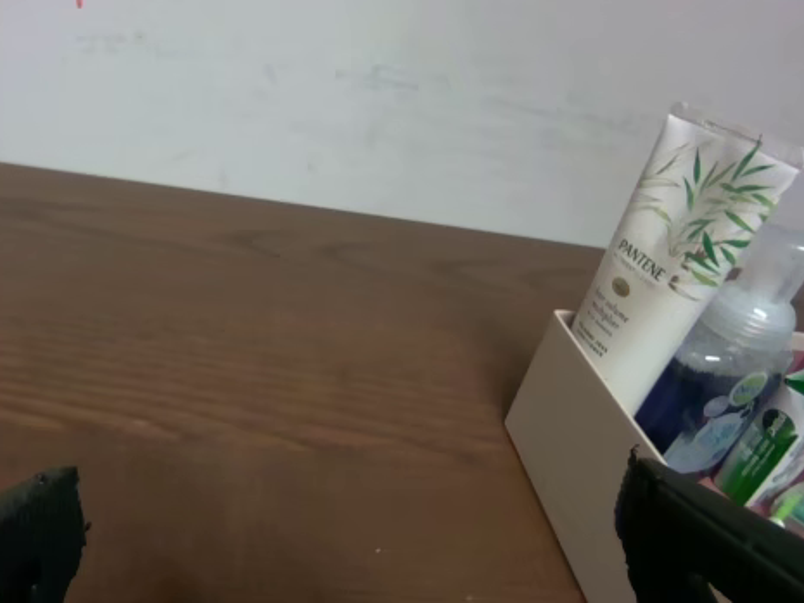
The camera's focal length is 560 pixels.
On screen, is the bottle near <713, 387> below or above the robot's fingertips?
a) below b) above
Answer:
b
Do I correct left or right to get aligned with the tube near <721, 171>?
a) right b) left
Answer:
a
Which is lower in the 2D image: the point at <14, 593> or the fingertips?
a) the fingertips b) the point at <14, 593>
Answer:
b
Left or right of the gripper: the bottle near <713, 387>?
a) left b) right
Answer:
b
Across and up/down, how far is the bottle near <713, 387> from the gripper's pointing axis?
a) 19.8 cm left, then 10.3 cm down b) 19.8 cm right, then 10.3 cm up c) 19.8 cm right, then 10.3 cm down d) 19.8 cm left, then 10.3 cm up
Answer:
c
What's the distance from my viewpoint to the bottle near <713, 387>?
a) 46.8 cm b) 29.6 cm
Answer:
b
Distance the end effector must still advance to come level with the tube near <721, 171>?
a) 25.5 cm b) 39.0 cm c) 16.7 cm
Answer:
c
